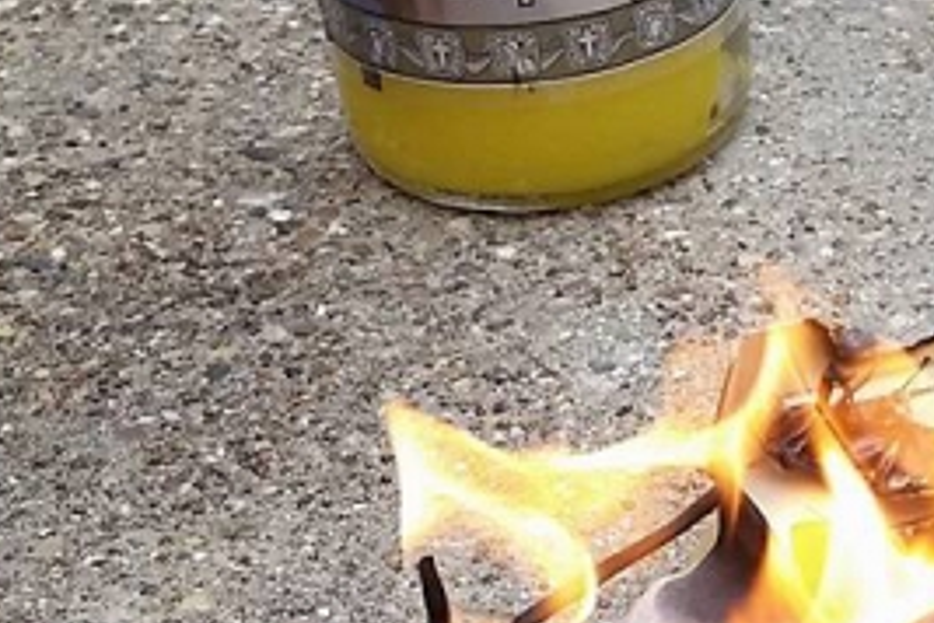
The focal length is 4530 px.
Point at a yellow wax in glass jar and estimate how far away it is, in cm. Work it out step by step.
Position in the image: (550, 127)
Endpoints: (362, 148), (746, 103)
Size in the image = √((746 - 362)² + (148 - 103)²) = 387 px
Real size ≈ 5.4 cm
Distance = focal length · real size / size in the image = 4530 · 5.4 / 387 = 63.2 cm
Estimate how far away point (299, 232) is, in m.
0.653
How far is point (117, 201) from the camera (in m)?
0.667
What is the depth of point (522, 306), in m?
0.627
